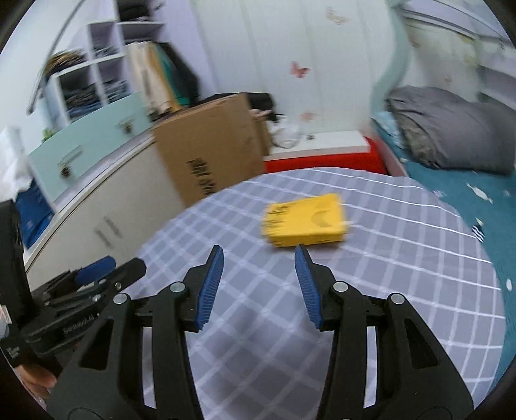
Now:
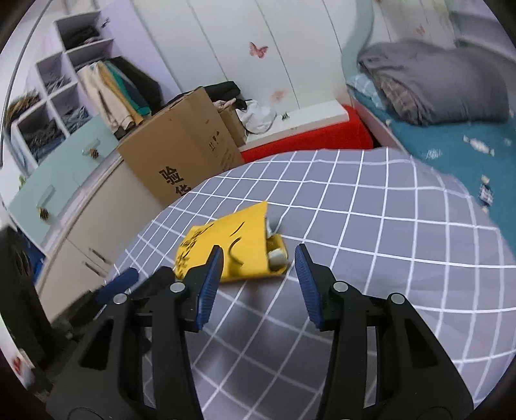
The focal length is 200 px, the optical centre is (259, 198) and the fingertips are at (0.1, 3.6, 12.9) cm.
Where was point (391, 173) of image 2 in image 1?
[406, 195]
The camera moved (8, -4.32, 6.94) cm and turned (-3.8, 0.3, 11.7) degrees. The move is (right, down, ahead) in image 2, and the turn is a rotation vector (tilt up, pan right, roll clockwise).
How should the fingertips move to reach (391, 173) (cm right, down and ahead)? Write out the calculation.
Same point in image 1: (406, 195)
Lens distortion: too large to triangulate
Depth ≈ 18.2 cm
Right of the camera ≈ 14.5 cm
Down from the camera ≈ -2.8 cm
From the fingertips = (right, down, depth) − fingertips = (14.5, -2.8, 18.2) − (0.1, 3.6, 12.9) = (14.4, -6.4, 5.3) cm
Between the fingers? no
